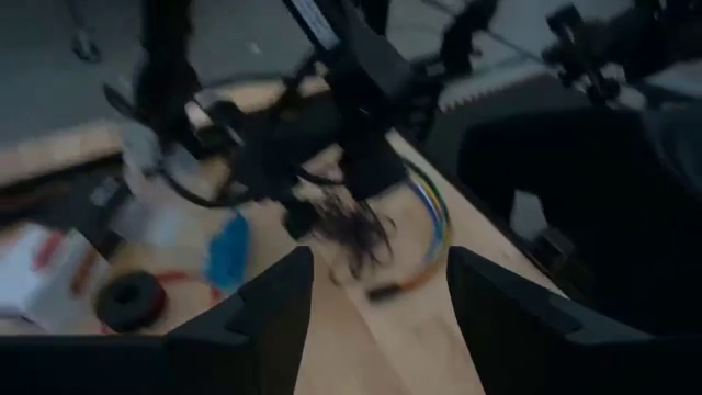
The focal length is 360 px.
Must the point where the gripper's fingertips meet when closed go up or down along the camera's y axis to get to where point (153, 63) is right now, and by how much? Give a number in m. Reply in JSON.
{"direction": "up", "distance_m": 0.190}

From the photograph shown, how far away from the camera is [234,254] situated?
17.60 inches

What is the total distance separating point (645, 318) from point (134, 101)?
2.388 feet

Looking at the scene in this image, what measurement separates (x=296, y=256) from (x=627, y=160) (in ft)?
2.539

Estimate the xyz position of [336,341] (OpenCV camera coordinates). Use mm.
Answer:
(-20, 163, 409)

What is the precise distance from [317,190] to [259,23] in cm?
244.1

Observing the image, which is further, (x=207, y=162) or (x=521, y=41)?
(x=521, y=41)

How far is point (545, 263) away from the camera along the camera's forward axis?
473 millimetres

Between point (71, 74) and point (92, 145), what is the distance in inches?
78.69

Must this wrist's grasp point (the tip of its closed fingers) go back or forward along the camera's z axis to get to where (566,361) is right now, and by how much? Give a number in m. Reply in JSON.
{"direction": "back", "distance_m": 0.052}

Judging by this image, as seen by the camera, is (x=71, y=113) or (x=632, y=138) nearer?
(x=632, y=138)

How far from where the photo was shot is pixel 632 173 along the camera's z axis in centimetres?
63.2

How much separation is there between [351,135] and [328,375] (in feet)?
0.850

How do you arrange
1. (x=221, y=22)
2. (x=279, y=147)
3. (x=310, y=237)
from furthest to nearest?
(x=221, y=22), (x=310, y=237), (x=279, y=147)

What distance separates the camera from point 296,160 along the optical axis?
1.224ft

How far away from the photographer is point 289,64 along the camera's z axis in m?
2.217

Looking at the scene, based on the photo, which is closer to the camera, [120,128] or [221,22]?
[120,128]

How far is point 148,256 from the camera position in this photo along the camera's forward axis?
471mm

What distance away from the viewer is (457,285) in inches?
3.89

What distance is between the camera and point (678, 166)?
0.629 meters

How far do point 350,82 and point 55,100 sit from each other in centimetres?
228.2

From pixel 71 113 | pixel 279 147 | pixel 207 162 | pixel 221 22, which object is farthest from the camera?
pixel 221 22

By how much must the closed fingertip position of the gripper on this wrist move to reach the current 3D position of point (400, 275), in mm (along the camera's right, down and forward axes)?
(52, 80, 359)

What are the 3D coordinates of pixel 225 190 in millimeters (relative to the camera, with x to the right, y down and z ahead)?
(-151, -12, 417)

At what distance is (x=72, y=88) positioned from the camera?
77.25 inches

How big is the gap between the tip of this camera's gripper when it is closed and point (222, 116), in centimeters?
32.4

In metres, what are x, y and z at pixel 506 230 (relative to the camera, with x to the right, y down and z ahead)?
(0.228, 0.045, 0.528)
